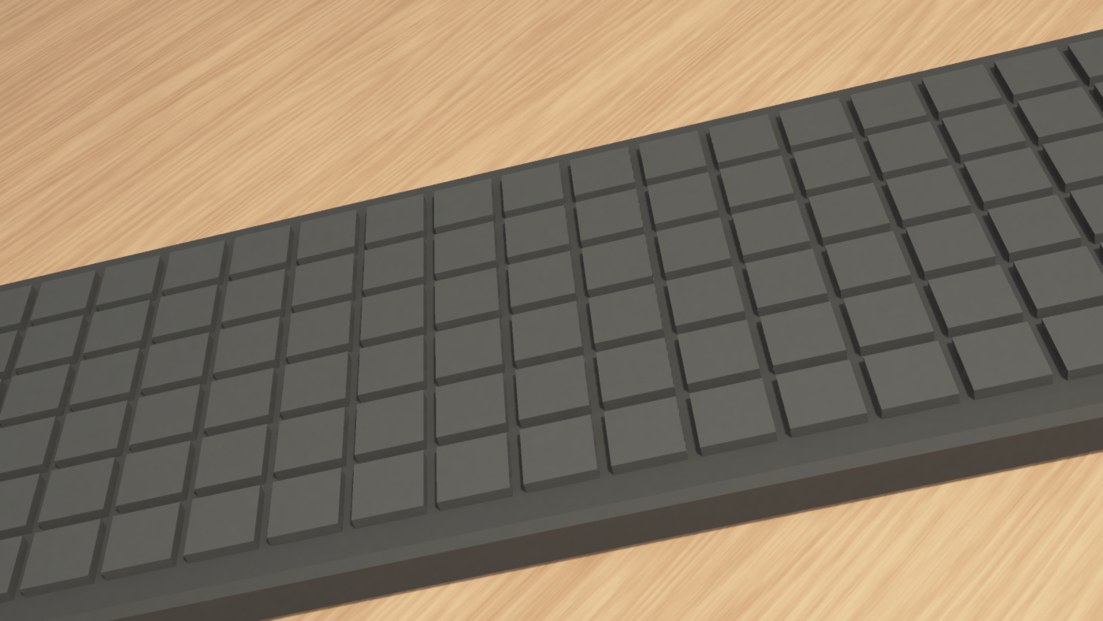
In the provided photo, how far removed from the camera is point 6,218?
1.486 ft

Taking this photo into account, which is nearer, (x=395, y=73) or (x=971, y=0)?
(x=971, y=0)

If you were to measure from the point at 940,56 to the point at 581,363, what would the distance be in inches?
6.24

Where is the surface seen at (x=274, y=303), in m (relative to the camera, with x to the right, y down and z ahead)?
(-0.071, -0.002, 0.360)

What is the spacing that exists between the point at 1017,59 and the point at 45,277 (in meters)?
0.27

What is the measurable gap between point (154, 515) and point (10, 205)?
0.19 meters

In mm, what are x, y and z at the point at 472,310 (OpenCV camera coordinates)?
(-19, 0, 340)

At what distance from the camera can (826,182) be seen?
34.4 cm

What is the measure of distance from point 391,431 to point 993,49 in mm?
208

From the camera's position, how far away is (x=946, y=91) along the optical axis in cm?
36.0

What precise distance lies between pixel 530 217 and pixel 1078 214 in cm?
13.3

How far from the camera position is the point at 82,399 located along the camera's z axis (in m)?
0.35

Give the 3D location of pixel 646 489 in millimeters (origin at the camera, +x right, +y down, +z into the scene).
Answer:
(20, 37, 290)

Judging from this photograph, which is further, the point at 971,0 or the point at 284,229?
the point at 971,0

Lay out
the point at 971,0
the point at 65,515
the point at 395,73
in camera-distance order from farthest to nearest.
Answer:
the point at 395,73, the point at 971,0, the point at 65,515

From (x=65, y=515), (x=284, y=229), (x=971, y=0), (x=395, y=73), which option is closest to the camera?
(x=65, y=515)

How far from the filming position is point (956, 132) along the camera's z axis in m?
0.35

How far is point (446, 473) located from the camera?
0.30 meters

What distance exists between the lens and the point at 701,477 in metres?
0.29

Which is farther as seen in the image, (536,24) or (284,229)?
(536,24)

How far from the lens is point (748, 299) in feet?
1.06

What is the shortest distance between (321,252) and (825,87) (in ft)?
0.50

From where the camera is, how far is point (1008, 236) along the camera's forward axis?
1.036 ft
